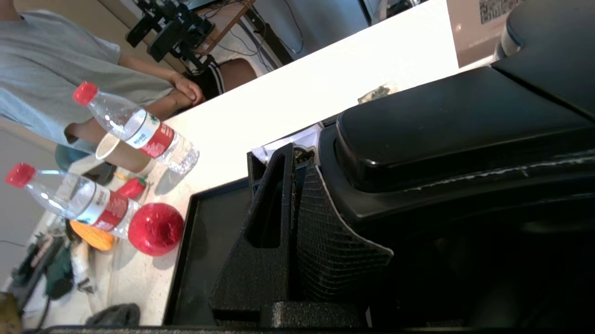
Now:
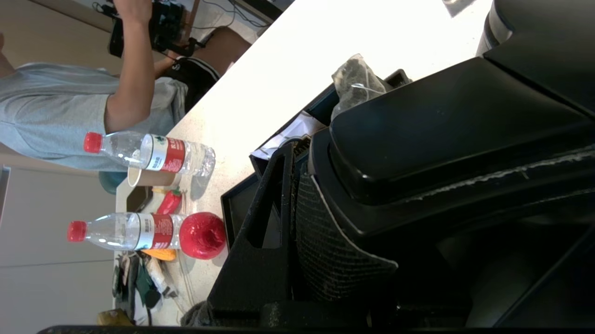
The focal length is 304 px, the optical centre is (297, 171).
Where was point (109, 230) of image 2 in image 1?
[56, 187]
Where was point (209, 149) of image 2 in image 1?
[195, 150]
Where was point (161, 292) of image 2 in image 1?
[77, 283]
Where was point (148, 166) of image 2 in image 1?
[130, 139]
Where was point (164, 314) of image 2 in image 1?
[68, 310]
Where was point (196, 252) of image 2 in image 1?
[144, 243]
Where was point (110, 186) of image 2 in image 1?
[64, 161]
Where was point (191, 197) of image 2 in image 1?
[156, 191]
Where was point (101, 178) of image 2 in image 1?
[58, 152]
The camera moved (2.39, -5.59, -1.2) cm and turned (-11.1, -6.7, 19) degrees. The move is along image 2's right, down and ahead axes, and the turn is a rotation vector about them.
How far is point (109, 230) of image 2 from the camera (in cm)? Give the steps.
In image 1: (56, 187)
Lens distortion: small
With the camera's turn undone = (56, 187) rotated by (11.1, 6.7, -19) degrees = (119, 195)
Parallax in y = 195 - 230 = -35 px
Pixels from centre = 195 - 171 = 24 px
Depth = (focal length * move down - pixels from centre * move ahead) / parallax = (304 * (-5.59) - 24 * (-1.2)) / (-35) = (-1699.36 - (-28.8)) / (-35) = -1670.56 / (-35) = 47.7 cm
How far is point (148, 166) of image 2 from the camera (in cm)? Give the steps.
In image 1: (130, 139)
Lens distortion: small
With the camera's turn undone = (130, 139) rotated by (11.1, 6.7, -19) degrees = (160, 132)
Parallax in y = 132 - 166 = -34 px
Pixels from centre = 132 - 171 = -39 px
Depth = (focal length * move down - pixels from centre * move ahead) / parallax = (304 * (-5.59) - (-39) * (-1.2)) / (-34) = (-1699.36 - 46.8) / (-34) = -1746.16 / (-34) = 51.4 cm
